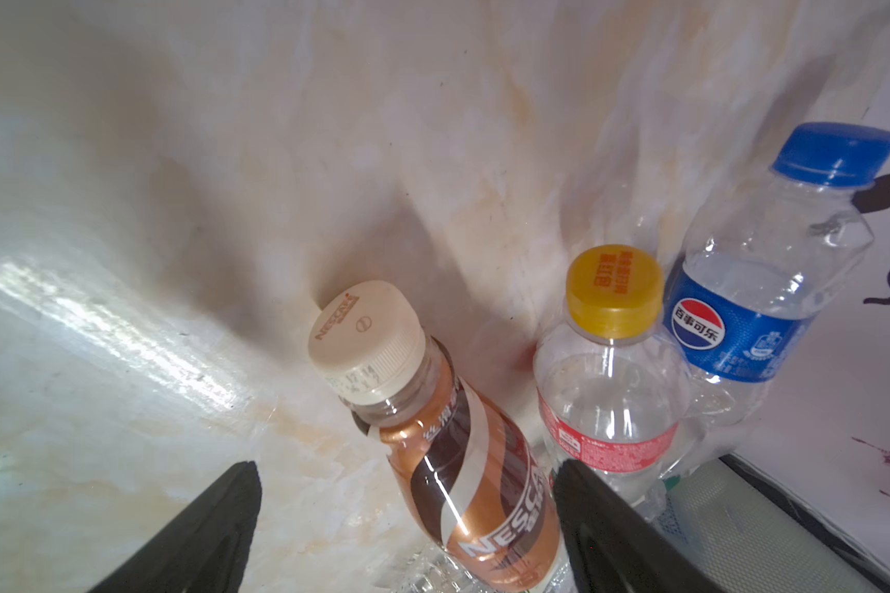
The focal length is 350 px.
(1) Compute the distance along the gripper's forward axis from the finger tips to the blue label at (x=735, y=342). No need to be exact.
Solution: The blue label at (x=735, y=342): 8 cm.
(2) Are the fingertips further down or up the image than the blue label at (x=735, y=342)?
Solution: In the image, the fingertips appear further down.
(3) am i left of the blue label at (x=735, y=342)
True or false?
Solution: True.
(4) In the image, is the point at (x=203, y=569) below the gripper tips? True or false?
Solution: True.
